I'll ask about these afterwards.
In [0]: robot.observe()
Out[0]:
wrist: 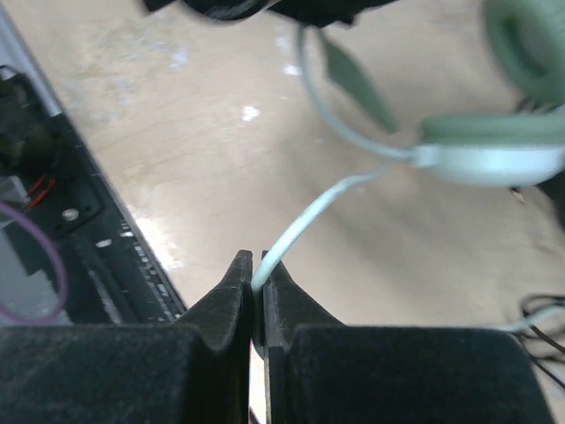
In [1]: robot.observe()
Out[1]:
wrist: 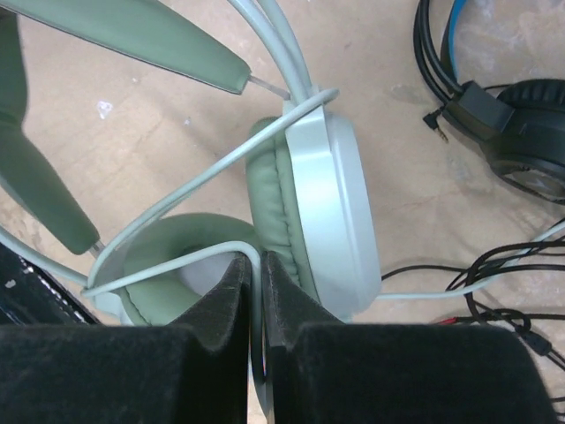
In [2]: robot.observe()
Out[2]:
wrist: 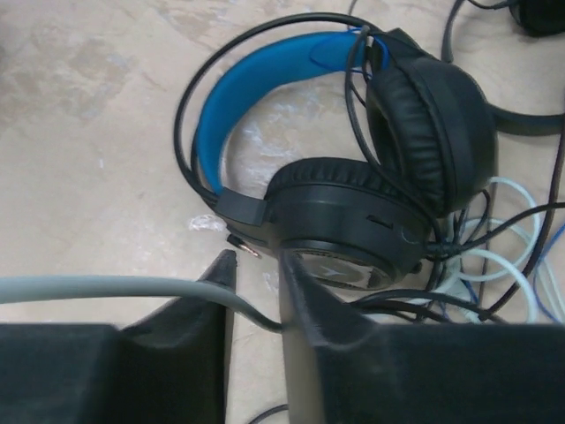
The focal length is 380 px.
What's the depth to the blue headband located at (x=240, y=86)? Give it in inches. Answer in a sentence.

I'd estimate 12.0 inches.

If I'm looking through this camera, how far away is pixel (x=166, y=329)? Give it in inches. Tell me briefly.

Roughly 2.8 inches.

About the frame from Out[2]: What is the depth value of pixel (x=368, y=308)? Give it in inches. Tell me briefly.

10.5 inches from the camera.

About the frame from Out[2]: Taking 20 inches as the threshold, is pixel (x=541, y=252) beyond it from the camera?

no

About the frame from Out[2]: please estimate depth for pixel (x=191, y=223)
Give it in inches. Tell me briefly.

About 12.2 inches.

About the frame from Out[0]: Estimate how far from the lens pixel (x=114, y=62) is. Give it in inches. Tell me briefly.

Estimated at 17.8 inches.

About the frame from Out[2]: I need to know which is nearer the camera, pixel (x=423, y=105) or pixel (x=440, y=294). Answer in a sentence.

The closer one is pixel (x=423, y=105).

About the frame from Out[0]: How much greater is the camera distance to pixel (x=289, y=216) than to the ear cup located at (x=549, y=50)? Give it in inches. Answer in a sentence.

It's 6.4 inches farther away.

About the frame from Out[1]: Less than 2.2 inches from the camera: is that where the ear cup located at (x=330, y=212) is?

no

